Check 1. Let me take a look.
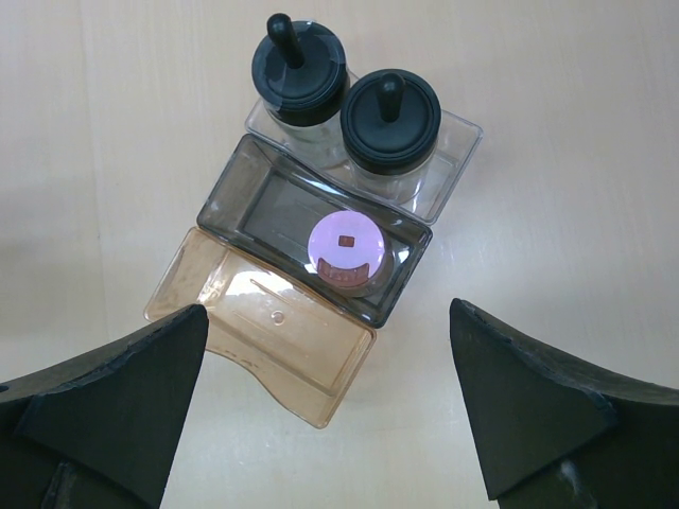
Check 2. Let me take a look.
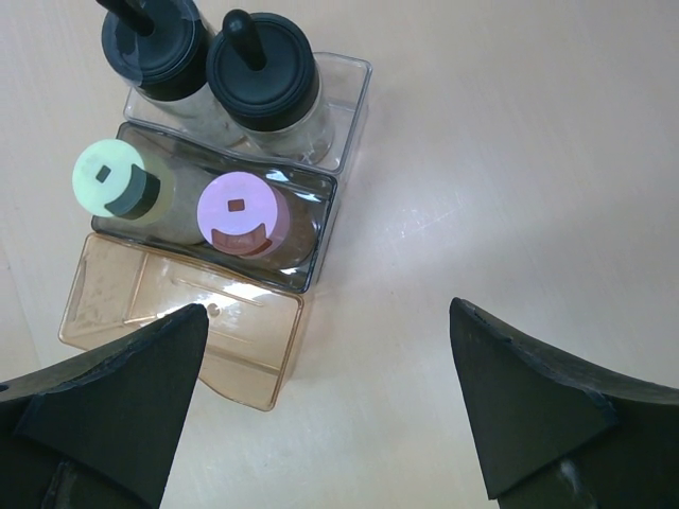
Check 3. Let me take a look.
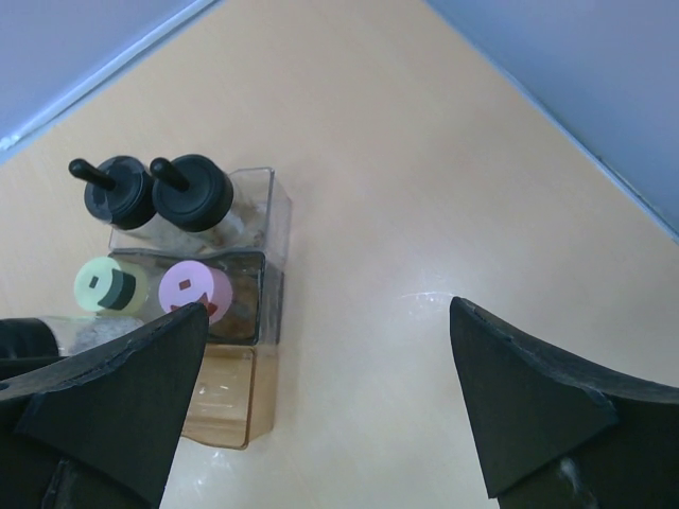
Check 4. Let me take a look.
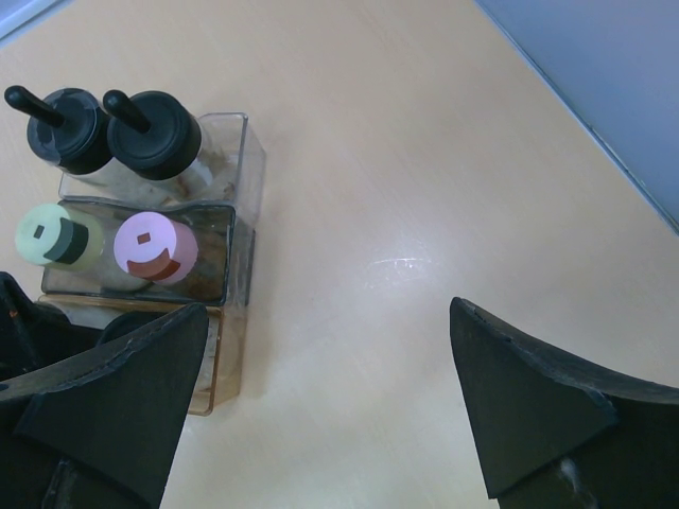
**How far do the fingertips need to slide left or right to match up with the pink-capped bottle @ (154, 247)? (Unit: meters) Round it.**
0.12 to the left

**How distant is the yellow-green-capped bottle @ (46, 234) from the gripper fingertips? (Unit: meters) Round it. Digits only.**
0.25

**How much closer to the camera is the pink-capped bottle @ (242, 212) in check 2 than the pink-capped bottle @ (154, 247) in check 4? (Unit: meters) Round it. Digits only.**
0.05

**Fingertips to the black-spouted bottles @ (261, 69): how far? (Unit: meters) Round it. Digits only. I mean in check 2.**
0.15

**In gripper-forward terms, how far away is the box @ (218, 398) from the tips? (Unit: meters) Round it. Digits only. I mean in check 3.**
0.07

